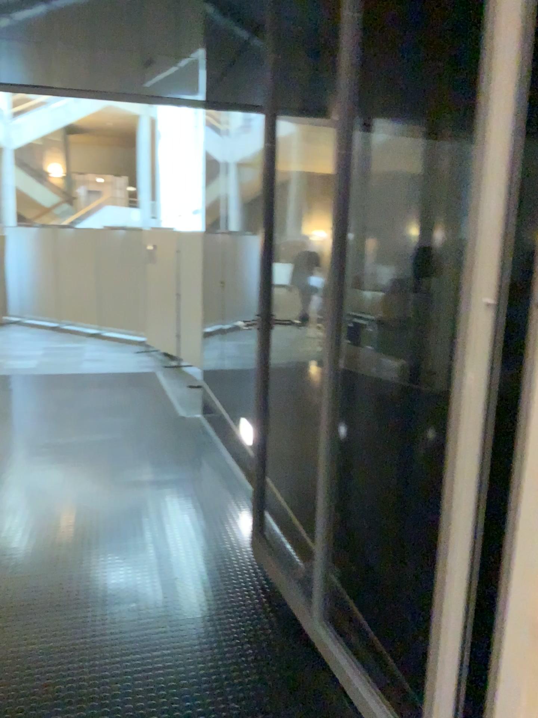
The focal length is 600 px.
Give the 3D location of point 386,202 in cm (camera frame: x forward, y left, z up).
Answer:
(167, -32, 43)

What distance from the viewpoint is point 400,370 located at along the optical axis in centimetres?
176

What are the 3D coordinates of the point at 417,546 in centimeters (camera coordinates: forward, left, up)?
(171, -42, -54)

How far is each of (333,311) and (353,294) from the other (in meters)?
0.10

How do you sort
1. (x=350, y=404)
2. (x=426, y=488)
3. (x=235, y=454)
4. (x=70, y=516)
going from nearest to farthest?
1. (x=426, y=488)
2. (x=350, y=404)
3. (x=70, y=516)
4. (x=235, y=454)

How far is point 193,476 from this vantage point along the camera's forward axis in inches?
153

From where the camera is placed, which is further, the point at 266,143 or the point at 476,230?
the point at 266,143

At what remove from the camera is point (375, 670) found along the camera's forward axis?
1.81 metres

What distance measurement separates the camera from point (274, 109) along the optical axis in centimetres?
232

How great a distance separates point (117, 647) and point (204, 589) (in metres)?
0.48

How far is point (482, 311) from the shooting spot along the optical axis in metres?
1.27

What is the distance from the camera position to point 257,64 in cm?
369

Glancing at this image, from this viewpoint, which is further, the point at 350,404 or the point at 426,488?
the point at 350,404

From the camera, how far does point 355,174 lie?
1.69 meters

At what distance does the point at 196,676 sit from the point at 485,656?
0.97 metres

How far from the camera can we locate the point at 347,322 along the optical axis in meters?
1.77

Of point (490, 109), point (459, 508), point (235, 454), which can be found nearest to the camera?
point (490, 109)

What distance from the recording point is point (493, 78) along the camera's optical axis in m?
1.18

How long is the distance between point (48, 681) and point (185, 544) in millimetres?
1026

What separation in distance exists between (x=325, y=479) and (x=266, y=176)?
1.24 metres

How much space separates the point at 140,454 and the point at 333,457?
259 cm

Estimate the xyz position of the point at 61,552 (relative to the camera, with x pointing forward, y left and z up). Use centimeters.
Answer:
(281, 98, -91)

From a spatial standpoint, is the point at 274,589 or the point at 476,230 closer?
the point at 476,230
